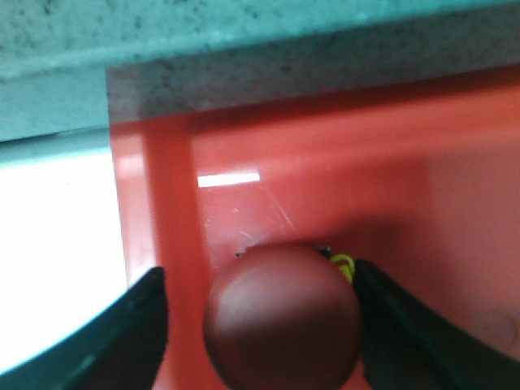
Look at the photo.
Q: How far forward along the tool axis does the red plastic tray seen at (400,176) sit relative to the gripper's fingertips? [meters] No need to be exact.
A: 0.06 m
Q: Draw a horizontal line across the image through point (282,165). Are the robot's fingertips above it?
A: no
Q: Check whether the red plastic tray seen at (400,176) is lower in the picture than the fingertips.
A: no
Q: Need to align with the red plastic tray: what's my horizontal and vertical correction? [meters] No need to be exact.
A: 0.06 m right, then 0.01 m up
